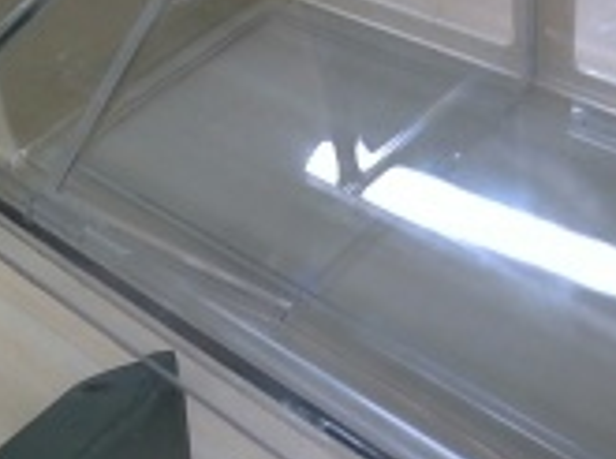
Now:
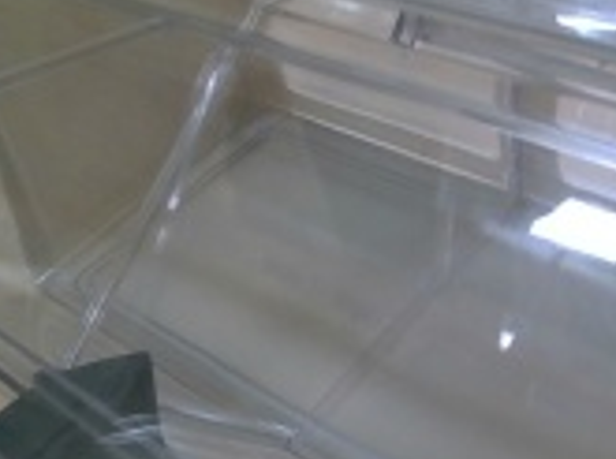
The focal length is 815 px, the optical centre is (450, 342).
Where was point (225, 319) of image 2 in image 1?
[222, 194]
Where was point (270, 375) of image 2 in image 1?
[269, 250]
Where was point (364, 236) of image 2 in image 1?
[369, 117]
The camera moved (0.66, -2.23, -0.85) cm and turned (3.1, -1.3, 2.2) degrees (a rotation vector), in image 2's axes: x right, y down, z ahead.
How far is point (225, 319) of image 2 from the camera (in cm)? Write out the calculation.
In image 1: (222, 194)
Lens distortion: small
Corrected for the turn = (222, 194) rotated by (-3.1, 1.3, -2.2) degrees = (239, 248)
Disparity in y = 248 - 319 = -71 px
Pixels from centre = 248 - 342 = -94 px
Depth = (focal length * move down - pixels from centre * move ahead) / disparity = (815 * (-2.23) - (-94) * (-0.85)) / (-71) = (-1817.45 - 79.9) / (-71) = -1897.35 / (-71) = 26.7 cm
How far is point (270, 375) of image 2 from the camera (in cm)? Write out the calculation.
In image 1: (269, 250)
Lens distortion: small
Corrected for the turn = (269, 250) rotated by (-3.1, 1.3, -2.2) degrees = (287, 301)
Disparity in y = 301 - 375 = -74 px
Pixels from centre = 301 - 342 = -41 px
Depth = (focal length * move down - pixels from centre * move ahead) / disparity = (815 * (-2.23) - (-41) * (-0.85)) / (-74) = (-1817.45 - 34.85) / (-74) = -1852.3 / (-74) = 25.0 cm
